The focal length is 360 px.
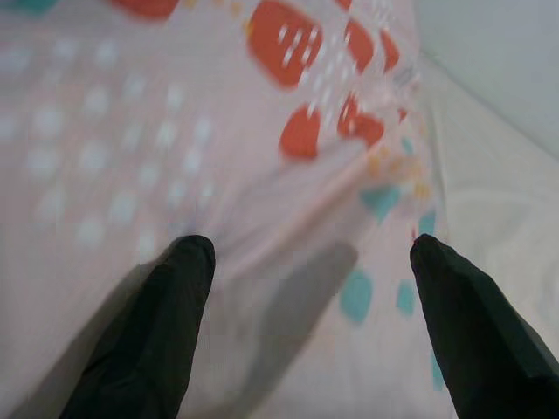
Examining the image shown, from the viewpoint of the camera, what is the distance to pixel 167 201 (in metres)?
0.10

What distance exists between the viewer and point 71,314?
0.08m

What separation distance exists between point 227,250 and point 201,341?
0.03 metres

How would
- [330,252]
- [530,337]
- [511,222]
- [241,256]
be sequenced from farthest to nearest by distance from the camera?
[511,222], [330,252], [241,256], [530,337]

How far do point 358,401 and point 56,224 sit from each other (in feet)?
0.36

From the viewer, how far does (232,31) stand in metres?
0.12

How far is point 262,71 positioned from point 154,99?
4.6cm

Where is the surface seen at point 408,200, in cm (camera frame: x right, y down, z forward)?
(6.1, -0.3, 17.4)

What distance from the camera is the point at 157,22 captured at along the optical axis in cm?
9.9

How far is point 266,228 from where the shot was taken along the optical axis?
120 millimetres

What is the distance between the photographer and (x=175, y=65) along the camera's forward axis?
10.2 cm

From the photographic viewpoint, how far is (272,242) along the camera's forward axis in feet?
0.39

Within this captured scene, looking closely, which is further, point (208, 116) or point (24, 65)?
point (208, 116)

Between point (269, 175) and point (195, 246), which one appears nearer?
point (195, 246)

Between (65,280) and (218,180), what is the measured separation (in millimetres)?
49

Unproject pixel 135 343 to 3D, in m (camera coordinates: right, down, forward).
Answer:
(-0.026, 0.024, 0.063)

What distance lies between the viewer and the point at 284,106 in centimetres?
13.7

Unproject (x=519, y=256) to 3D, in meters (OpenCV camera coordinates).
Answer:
(0.343, 0.071, 0.514)

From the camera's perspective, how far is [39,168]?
7.8 centimetres

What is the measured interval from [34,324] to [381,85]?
0.20 metres

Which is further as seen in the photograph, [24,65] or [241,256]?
[241,256]

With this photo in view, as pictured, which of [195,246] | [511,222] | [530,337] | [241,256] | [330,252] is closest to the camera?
[530,337]
